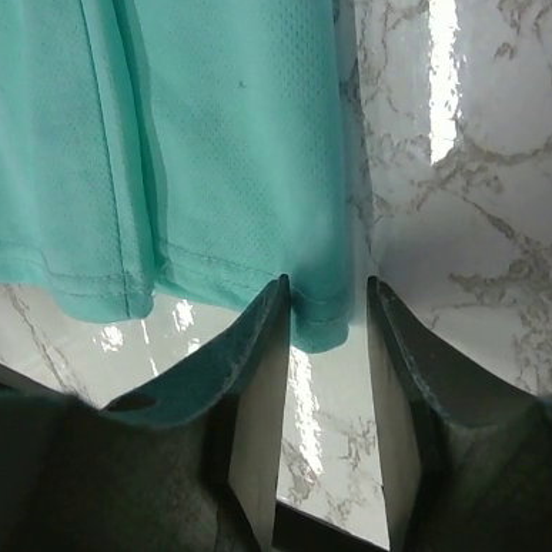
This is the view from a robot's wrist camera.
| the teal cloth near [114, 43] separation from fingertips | 91mm |
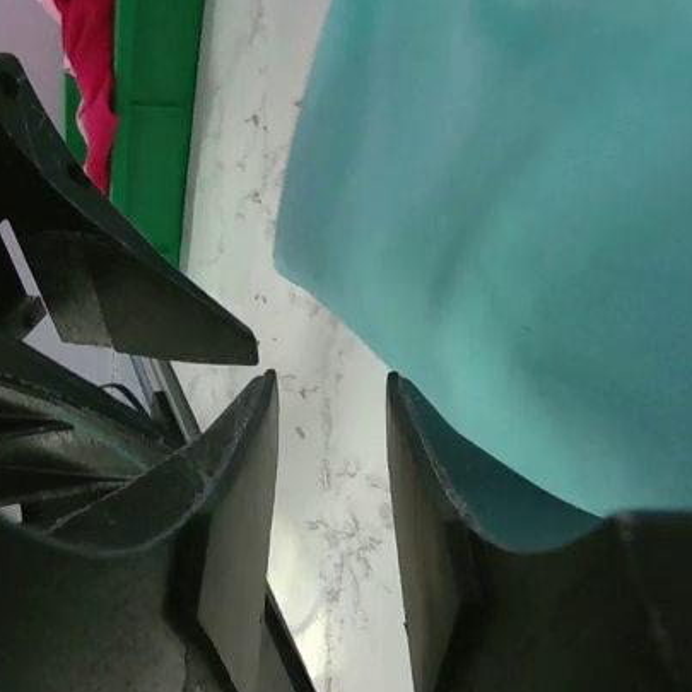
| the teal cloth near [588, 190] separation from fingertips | 74mm |
